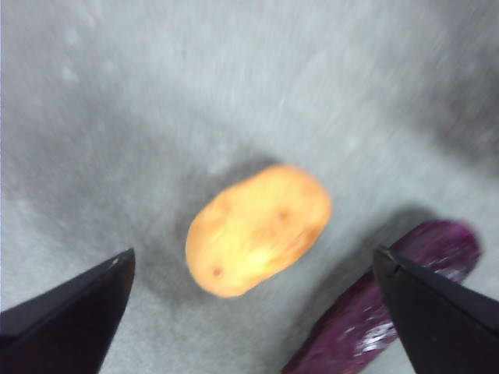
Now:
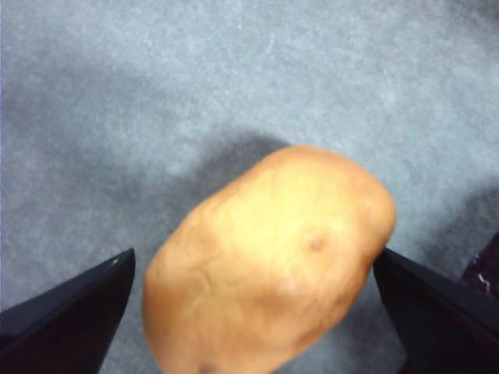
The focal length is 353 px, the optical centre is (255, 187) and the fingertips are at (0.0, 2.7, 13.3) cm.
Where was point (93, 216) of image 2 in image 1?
[161, 191]
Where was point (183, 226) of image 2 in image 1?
[214, 201]
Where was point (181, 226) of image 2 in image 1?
[213, 200]
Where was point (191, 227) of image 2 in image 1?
[219, 201]
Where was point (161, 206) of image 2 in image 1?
[202, 191]
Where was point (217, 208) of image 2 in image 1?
[233, 192]
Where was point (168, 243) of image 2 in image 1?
[205, 208]
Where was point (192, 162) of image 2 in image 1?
[223, 167]
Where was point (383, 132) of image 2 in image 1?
[345, 164]
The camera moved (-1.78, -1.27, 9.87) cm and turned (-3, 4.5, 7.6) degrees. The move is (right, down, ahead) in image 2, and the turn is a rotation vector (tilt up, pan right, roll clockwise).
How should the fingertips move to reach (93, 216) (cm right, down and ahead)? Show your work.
Match in image 1: (161, 191)
Lens distortion: small
Without the rotation = (161, 191) rotated by (3, -4.5, -7.6) degrees = (131, 187)
Disparity in x = 131 - 93 = 38 px
Pixels from centre = 131 - 255 = -124 px
Depth = (focal length * move right - pixels from centre * move ahead) / disparity = (353 * (-1.78) - (-124) * 9.87) / 38 = (-628.34 - (-1223.88)) / 38 = 595.54 / 38 = 15.7 cm
Right of the camera = (x - centre x) * depth / focal length = (93 - 255) * 15.7 / 353 = -7.2 cm
Down from the camera = (y - centre y) * depth / focal length = (216 - 187) * 15.7 / 353 = 1.3 cm
Offset = (right, down, depth) - fingertips = (-7.2, 1.3, 15.7) - (0.0, 2.7, 13.3) = (-7.2, -1.4, 2.4) cm
Between the fingers? no
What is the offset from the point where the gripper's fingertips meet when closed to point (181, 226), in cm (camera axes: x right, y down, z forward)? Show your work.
Match in image 1: (213, 200)
Lens distortion: small
Without the rotation = (213, 200) rotated by (3, -4.5, -7.6) degrees = (186, 189)
Disparity in y = 189 - 226 = -37 px
Pixels from centre = 189 - 187 = 2 px
Depth = (focal length * move down - pixels from centre * move ahead) / disparity = (353 * (-1.27) - 2 * 9.87) / (-37) = (-448.31 - 19.74) / (-37) = -468.05 / (-37) = 12.7 cm
Right of the camera = (x - centre x) * depth / focal length = (181 - 255) * 12.7 / 353 = -2.7 cm
Down from the camera = (y - centre y) * depth / focal length = (226 - 187) * 12.7 / 353 = 1.4 cm
Offset = (right, down, depth) - fingertips = (-2.7, 1.4, 12.7) - (0.0, 2.7, 13.3) = (-2.7, -1.3, -0.6) cm
Between the fingers? maybe
